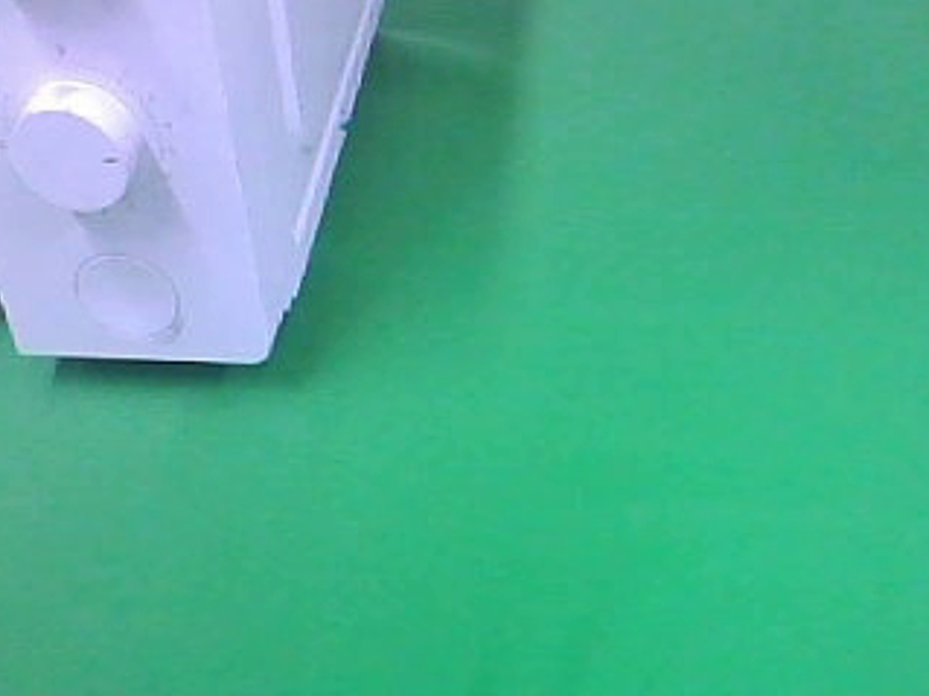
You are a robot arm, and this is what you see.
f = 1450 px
Prompt: Which side should I shove the green cloth at pixel (793, 464) from, right or left, so it slides out of the frame across the closer side edge?
Response: Left.

Prompt: If I flick the round button at pixel (126, 295) sideways toward whichever left-or-right border of the image is farthest, does it go right or left?
Response: Right.

